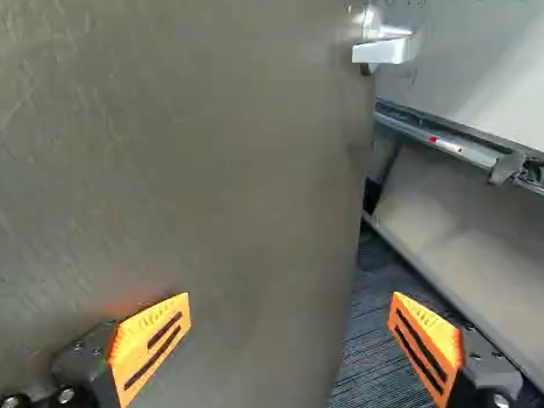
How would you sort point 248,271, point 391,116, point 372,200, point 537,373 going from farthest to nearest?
point 372,200 > point 391,116 > point 537,373 > point 248,271

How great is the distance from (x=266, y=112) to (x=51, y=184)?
15.0cm

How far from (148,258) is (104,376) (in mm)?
58

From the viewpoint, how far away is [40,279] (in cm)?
10.6

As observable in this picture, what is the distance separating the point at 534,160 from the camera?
683mm

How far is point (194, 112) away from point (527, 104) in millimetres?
887

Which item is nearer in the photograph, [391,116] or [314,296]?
[314,296]

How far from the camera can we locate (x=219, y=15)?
16.1 centimetres

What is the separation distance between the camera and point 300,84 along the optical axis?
0.835 feet

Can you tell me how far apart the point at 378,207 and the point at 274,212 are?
1483mm

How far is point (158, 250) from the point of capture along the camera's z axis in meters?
0.15

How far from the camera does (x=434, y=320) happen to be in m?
0.14

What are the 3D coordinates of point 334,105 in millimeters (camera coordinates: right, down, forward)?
(72, -113, 337)

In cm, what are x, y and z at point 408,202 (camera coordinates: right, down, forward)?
(67.6, -0.3, 137.4)

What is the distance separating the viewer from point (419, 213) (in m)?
1.31

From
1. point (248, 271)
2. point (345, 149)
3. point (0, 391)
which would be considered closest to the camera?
point (0, 391)

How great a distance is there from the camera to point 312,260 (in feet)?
1.28

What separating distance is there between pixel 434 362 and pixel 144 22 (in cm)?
19.7

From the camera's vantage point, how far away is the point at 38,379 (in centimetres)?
10.6

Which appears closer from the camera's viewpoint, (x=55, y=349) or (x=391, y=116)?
(x=55, y=349)

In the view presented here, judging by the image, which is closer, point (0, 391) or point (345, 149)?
point (0, 391)

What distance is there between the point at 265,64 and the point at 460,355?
0.21 meters

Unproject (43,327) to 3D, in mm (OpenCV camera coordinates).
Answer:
(-93, 50, 109)
